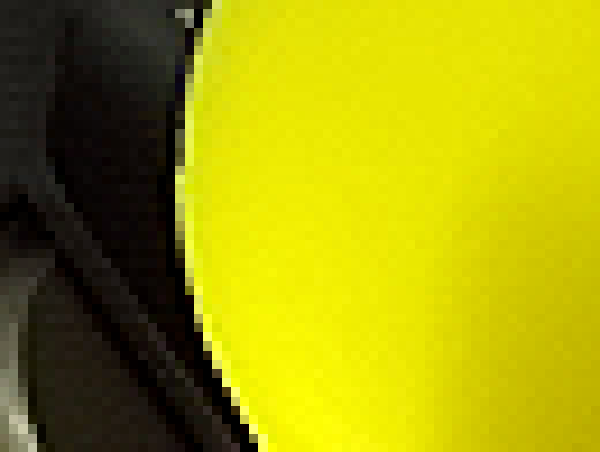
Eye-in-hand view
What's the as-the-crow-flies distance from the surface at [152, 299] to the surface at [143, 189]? 3.2 centimeters
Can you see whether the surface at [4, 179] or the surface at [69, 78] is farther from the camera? the surface at [4, 179]
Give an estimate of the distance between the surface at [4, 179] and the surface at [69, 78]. 8.5 centimeters
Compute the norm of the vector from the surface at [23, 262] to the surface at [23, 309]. 1.5 centimeters
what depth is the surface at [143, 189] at 23.6 centimeters
